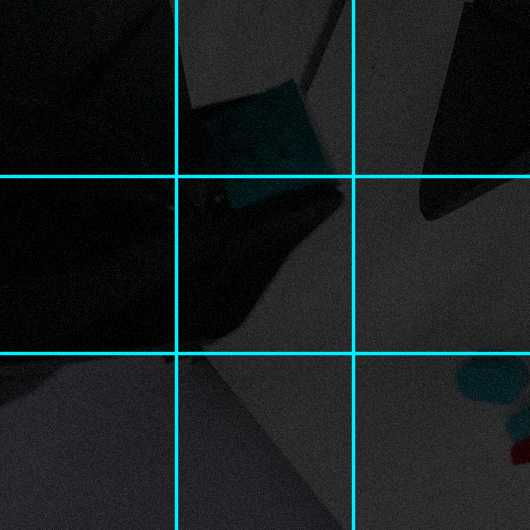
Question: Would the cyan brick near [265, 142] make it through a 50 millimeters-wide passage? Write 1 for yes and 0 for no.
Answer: 1

